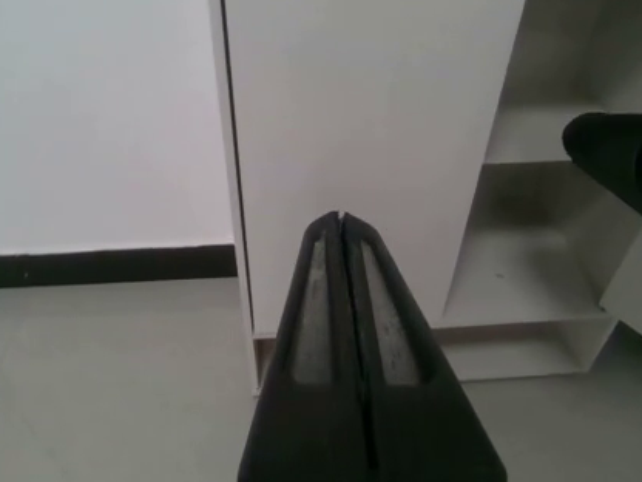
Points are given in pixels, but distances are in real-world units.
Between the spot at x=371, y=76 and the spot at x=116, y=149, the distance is 38 centimetres.
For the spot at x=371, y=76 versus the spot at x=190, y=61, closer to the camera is the spot at x=371, y=76.
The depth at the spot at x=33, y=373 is 63 centimetres.
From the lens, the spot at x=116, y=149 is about 62 centimetres away.
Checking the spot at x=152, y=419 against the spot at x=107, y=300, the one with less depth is the spot at x=152, y=419.
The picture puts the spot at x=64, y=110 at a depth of 58 centimetres.
